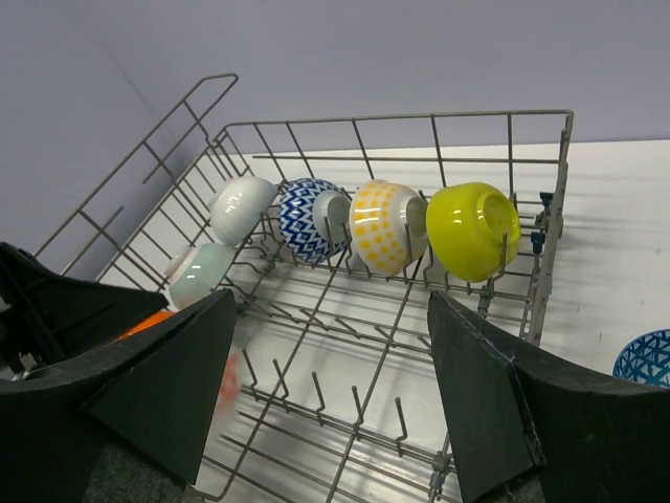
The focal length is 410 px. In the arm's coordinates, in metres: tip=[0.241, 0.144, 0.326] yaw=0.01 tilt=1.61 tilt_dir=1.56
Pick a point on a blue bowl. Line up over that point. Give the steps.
Blue bowl: pixel (644, 362)
Going straight down, the gripper lands at: (454, 494)
Error right in the picture ≈ 0.187 m
Error up in the picture ≈ 0.086 m
Picture right, in the arm's axes = (cos(yaw), sin(yaw)) = (cos(0.01), sin(0.01)) = (1.000, 0.010)
Picture up, in the arm's axes = (-sin(yaw), cos(yaw)) = (-0.010, 1.000)
Move = error right × picture right + error up × picture up = 0.187 × (1.000, 0.010) + 0.086 × (-0.010, 1.000) = (0.186, 0.088) m
Target = tip + move = (0.241, 0.144) + (0.186, 0.088) = (0.427, 0.232) m
Distance to move = √(0.186² + 0.088²) = 0.206 m
Lined up already (within 0.02 m)? 0.206 ≥ 0.02, so no
